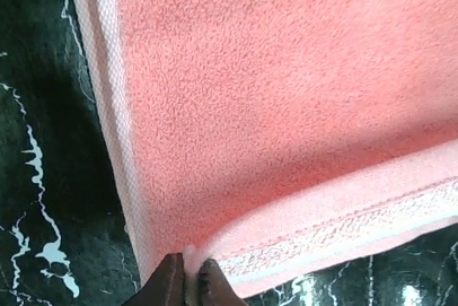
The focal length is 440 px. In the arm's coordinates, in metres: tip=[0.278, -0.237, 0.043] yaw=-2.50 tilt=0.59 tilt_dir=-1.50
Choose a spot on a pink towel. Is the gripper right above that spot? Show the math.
Pink towel: pixel (313, 102)
Spot straight below the gripper: (185, 261)
Gap right in the image ≈ 0.055 m
Gap up in the image ≈ 0.052 m
Image right, in the arm's axes = (cos(yaw), sin(yaw)) = (cos(-2.50), sin(-2.50)) = (-0.801, -0.598)
Image up, in the arm's axes = (-sin(yaw), cos(yaw)) = (0.598, -0.801)
Move = gap right × image right + gap up × image up = 0.055 × (-0.801, -0.598) + 0.052 × (0.598, -0.801) = (-0.013, -0.075) m
Goal = tip + move = (0.278, -0.237) + (-0.013, -0.075) = (0.265, -0.312) m
Distance to move = √((-0.013)² + (-0.075)²) = 0.076 m
Lined up (within 0.02 m)? 0.076 ≥ 0.02, so no
